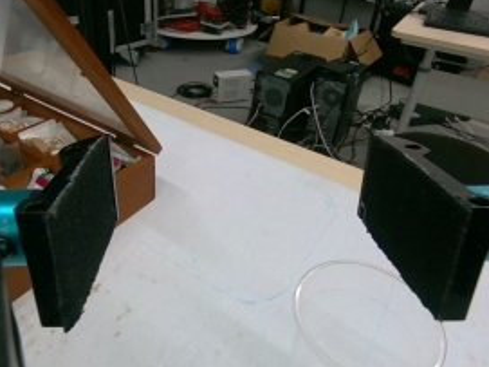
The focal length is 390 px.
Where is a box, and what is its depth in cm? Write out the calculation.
Pixel: (304, 33)
Opposite edges: (272, 34), (376, 43)
Size in pixels = √((376 − 272)² + (43 − 34)²) = 104 px
True size ≈ 65.3 cm
Depth = focal length × true size ÷ size in pixels = 390 × 65.3 ÷ 104 = 244.9 cm
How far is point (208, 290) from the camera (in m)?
0.308
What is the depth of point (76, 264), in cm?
8.4
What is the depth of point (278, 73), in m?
1.622
